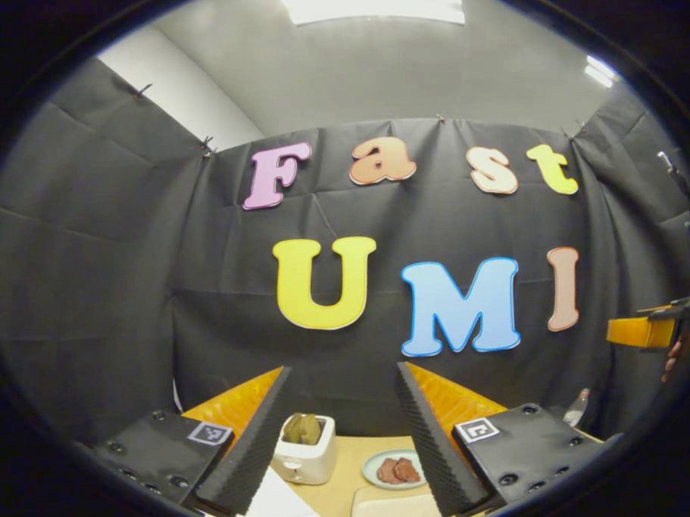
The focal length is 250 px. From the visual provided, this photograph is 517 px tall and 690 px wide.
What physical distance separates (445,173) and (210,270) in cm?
94.8

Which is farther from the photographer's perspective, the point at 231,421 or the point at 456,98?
the point at 456,98

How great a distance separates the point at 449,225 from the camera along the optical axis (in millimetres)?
695

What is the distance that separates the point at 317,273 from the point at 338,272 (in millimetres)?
70

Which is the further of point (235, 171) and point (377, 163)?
point (235, 171)

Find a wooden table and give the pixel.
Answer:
(339, 483)

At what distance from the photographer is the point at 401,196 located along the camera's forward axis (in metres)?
0.764

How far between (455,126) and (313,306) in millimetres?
981

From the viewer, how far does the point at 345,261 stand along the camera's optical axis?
0.741 m

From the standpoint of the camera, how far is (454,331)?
0.618 meters

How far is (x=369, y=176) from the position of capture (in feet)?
2.668

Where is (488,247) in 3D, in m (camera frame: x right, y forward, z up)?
(0.440, 0.646, 0.039)

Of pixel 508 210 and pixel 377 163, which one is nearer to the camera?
pixel 508 210

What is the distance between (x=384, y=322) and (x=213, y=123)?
6.427ft

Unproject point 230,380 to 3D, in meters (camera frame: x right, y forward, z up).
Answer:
(-0.413, 0.701, -0.500)

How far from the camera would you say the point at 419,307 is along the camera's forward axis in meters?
0.655

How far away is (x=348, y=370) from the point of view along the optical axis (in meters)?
0.660

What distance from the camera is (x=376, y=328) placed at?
671mm

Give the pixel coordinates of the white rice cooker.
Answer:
(279, 509)
